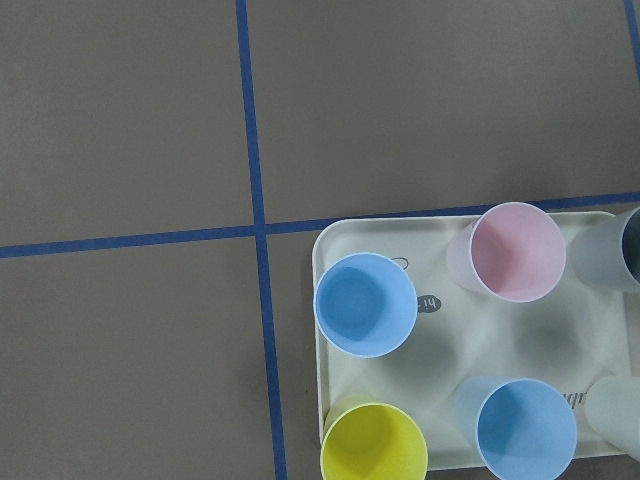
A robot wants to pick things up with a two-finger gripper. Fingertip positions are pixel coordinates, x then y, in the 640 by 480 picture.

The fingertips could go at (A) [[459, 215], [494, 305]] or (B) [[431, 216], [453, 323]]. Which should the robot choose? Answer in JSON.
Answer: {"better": "A", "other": "slips"}

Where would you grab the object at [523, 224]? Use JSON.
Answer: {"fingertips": [[461, 213], [485, 309]]}

